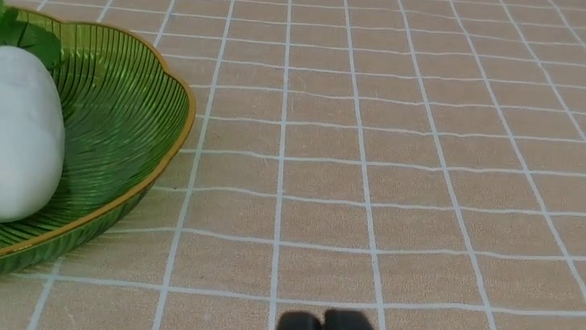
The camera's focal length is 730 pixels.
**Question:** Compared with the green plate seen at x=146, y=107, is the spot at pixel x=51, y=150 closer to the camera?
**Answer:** Yes

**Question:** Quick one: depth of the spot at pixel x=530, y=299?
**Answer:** 0.342 m

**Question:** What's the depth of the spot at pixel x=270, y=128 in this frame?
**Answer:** 0.453 m

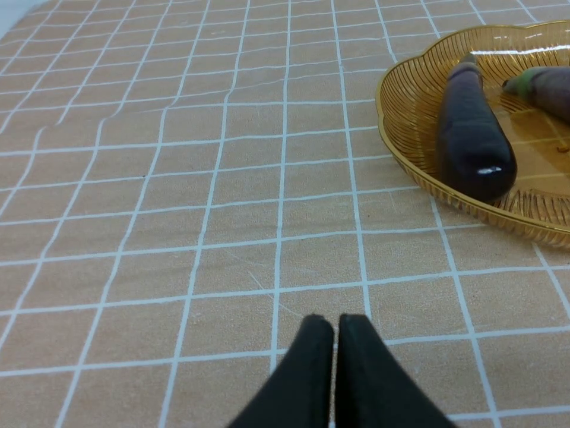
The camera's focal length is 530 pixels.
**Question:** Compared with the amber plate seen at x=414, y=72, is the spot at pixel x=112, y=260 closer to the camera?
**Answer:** Yes

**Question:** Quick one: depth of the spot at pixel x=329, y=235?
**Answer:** 0.312 m

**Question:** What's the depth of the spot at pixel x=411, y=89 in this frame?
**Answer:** 0.379 m

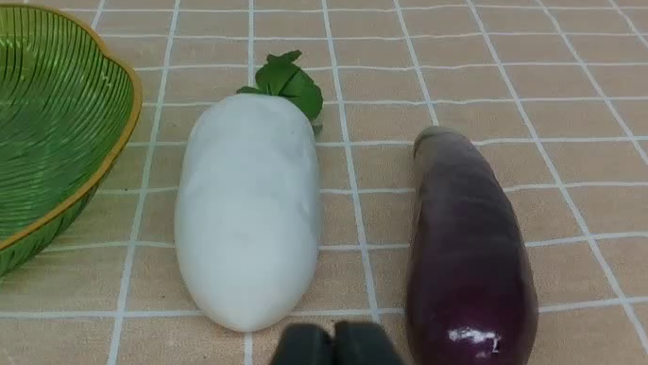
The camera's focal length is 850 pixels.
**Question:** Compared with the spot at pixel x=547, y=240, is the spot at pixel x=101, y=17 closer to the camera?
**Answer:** No

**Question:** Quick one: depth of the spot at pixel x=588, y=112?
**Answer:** 0.463 m

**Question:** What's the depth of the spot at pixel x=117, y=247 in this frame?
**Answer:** 0.356 m

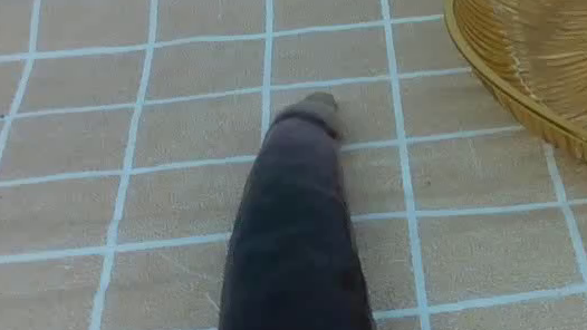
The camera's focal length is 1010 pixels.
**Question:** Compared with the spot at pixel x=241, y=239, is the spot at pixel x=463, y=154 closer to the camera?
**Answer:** No

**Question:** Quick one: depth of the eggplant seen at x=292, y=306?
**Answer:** 0.240 m

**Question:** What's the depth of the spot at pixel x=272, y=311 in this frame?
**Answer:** 0.240 m

